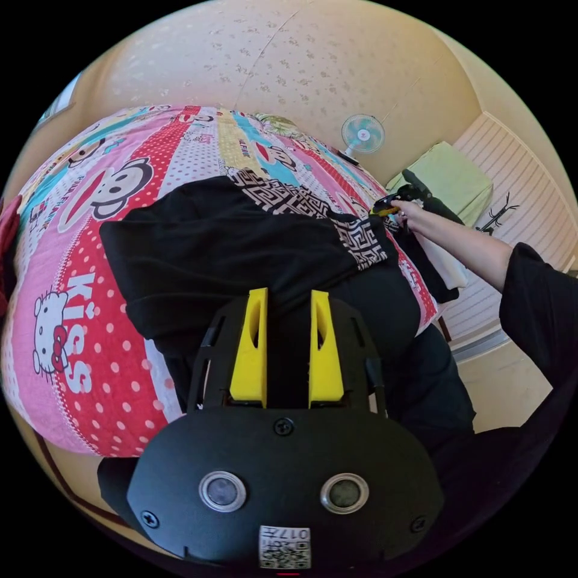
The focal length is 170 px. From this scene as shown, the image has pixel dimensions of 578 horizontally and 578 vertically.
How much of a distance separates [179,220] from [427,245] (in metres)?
0.655

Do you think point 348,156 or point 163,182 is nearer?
point 163,182

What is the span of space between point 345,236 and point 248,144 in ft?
1.536

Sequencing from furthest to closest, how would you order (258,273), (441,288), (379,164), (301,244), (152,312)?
1. (379,164)
2. (441,288)
3. (301,244)
4. (258,273)
5. (152,312)

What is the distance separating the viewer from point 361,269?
0.835 feet

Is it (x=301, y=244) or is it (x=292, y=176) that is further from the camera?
(x=292, y=176)

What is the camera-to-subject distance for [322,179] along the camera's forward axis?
0.514 metres

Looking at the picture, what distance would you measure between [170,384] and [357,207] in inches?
25.02

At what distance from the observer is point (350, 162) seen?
113.5 cm

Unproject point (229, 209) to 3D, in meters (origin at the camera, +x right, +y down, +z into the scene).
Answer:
(-0.080, -0.110, 0.197)

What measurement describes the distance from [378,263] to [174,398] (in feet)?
1.101

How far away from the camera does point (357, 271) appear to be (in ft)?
0.818

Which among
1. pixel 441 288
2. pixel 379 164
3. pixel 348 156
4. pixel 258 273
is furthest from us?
pixel 379 164

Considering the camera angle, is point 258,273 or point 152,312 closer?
point 152,312

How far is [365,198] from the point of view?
2.059 ft

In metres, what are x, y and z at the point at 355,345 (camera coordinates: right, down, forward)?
(0.033, 0.026, 0.081)

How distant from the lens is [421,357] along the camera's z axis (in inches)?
14.36

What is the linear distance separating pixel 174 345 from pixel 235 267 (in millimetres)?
90

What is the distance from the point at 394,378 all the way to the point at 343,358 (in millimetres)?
489

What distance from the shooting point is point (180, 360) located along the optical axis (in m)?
0.102

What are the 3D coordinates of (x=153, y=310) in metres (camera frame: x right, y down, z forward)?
(-0.093, 0.011, 0.093)

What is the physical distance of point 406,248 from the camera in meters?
0.519

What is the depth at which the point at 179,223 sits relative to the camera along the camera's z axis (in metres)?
0.153
